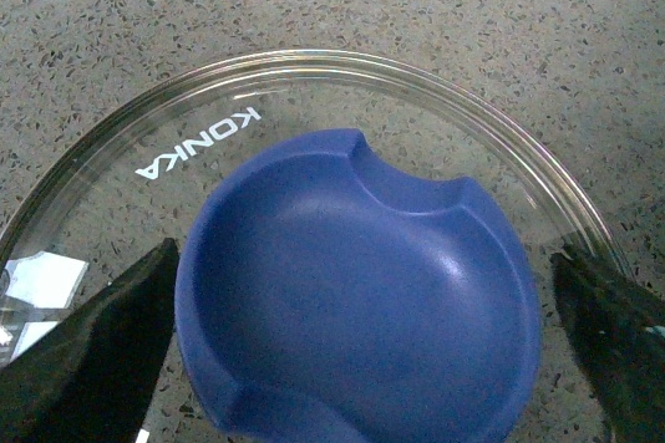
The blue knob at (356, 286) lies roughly 0.6 inches from the fingertips.
